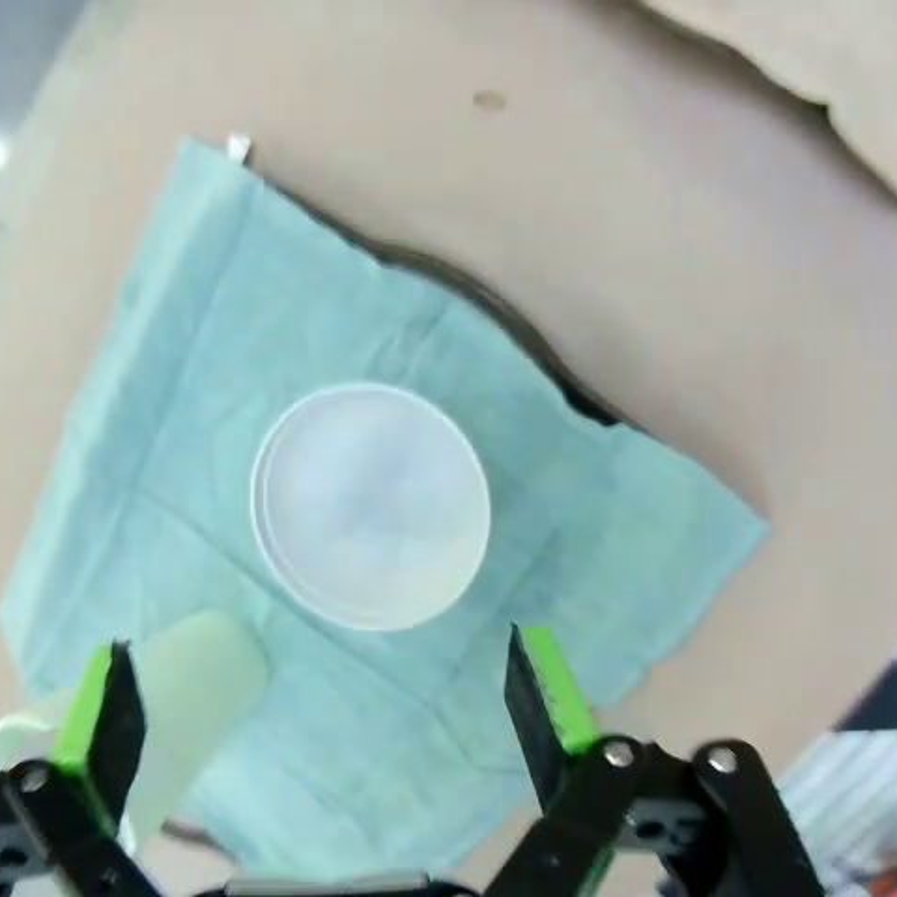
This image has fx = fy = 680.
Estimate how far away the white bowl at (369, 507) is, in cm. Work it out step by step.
Real span ~ 11.5 cm
Edge pixels: (370, 384), (370, 630)
Apparent span = 630 - 384 = 246 px
Distance = focal length * real span / apparent span = 680 * 11.5 / 246 = 31.8 cm
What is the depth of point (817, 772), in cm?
44.7
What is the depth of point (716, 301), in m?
0.294
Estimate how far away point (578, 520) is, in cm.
32.1
